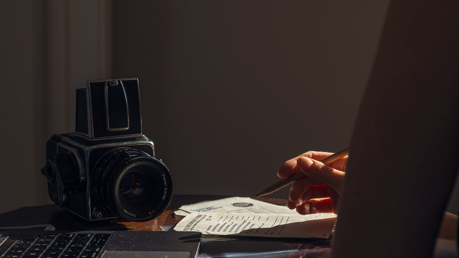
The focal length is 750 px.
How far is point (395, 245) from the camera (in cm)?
54.7
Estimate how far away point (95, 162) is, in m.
0.876
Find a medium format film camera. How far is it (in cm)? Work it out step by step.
Location: (107, 158)
Edges: (95, 81), (116, 218)
Span in the image = √((116 − 95)² + (218 − 81)²) = 139 px
True span ≈ 16.3 cm
Distance = focal length × true span / span in the image = 750 × 16.3 / 139 = 87.9 cm
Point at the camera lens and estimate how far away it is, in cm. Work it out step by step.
Location: (131, 185)
Edges: (94, 169), (170, 199)
Span in the image = √((170 − 94)² + (199 − 169)²) = 82 px
True span ≈ 9.5 cm
Distance = focal length × true span / span in the image = 750 × 9.5 / 82 = 86.9 cm
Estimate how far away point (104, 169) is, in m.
0.861
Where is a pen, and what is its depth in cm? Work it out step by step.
Location: (301, 174)
Edges: (255, 197), (348, 150)
Span in the image = √((348 − 255)² + (197 − 150)²) = 104 px
True span ≈ 11.5 cm
Distance = focal length × true span / span in the image = 750 × 11.5 / 104 = 82.9 cm
